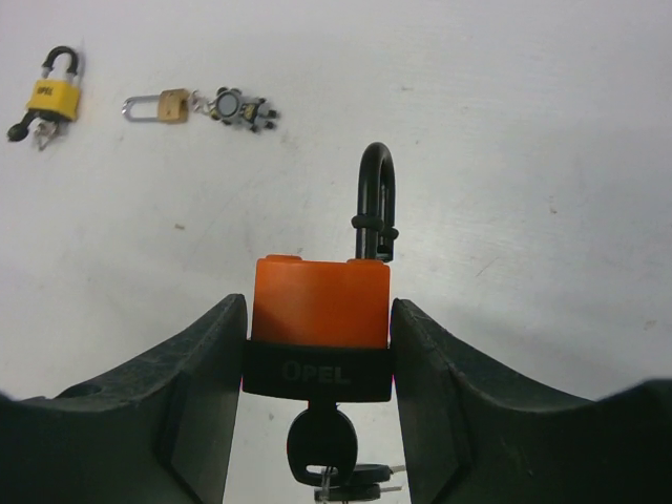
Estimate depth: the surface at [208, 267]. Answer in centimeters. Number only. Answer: 40
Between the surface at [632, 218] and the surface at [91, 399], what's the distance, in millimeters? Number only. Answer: 305
